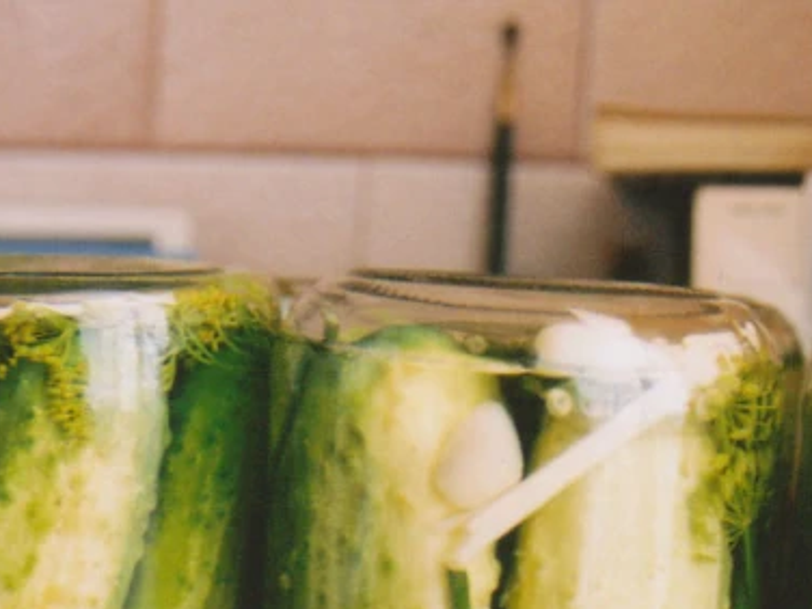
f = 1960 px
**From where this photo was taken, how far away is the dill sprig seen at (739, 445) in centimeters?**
42.0 cm

